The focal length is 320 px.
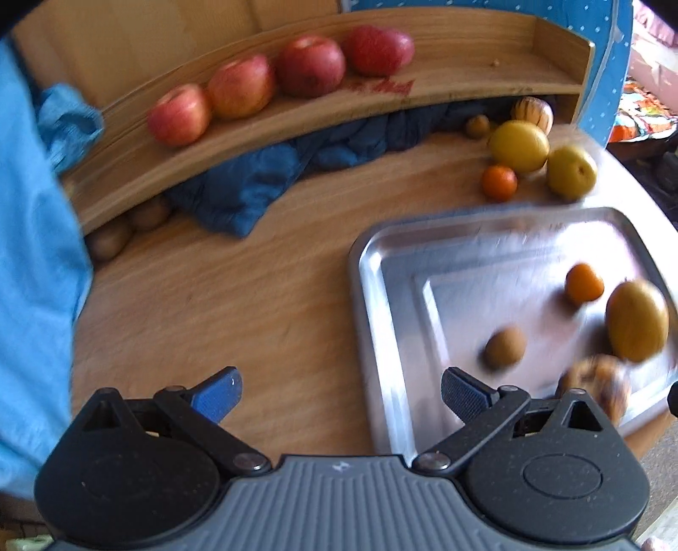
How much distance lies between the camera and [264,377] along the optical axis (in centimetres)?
21.1

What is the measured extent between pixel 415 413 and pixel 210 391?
0.130 metres

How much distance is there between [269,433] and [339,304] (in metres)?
0.105

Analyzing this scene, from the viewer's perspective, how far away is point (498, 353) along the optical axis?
0.180m

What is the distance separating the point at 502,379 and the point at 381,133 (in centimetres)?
25.2

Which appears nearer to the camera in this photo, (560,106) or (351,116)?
(351,116)

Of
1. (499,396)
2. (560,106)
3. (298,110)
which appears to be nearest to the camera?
(499,396)

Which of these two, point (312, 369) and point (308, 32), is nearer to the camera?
point (312, 369)

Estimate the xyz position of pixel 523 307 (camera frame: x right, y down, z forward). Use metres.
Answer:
(0.136, 0.011, 0.206)

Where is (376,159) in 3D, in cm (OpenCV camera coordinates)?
(3.6, -13.7, 30.2)

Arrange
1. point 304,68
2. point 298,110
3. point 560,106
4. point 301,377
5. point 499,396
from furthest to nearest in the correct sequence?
point 560,106 → point 298,110 → point 304,68 → point 301,377 → point 499,396

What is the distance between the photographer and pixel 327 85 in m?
0.246

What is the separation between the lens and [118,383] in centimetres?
21.9

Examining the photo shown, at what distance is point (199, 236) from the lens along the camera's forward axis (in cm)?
28.4

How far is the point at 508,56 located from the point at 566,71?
0.287 feet

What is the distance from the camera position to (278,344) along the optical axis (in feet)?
0.725

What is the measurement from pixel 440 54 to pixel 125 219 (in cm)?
41.8

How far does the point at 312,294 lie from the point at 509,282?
15.3 cm

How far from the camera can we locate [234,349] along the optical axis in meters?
0.223

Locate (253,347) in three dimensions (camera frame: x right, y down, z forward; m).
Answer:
(-0.065, 0.040, 0.222)

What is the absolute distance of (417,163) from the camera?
29.2cm

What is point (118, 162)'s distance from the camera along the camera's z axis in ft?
0.903

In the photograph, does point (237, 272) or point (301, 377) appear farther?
point (237, 272)
